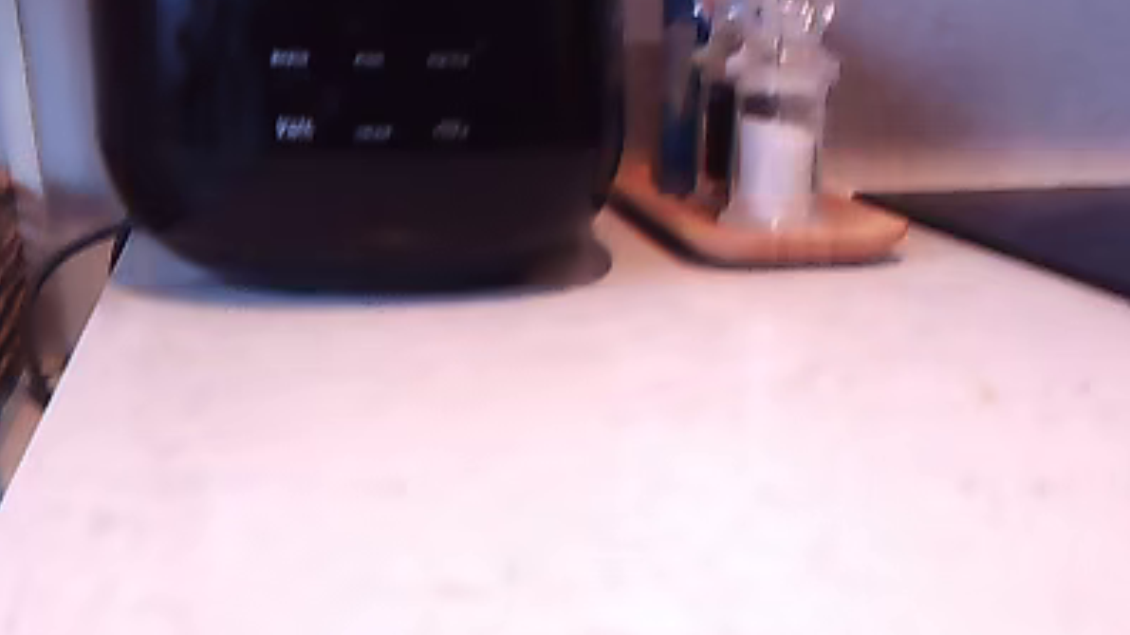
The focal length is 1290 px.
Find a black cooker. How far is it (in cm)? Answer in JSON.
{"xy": [354, 9], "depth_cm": 50.3}
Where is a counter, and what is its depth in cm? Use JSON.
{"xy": [619, 511], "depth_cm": 34.7}
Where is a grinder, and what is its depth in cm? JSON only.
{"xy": [775, 92], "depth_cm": 64.6}
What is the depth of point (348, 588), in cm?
30.3
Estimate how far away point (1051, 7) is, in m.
0.92
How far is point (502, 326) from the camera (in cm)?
52.8
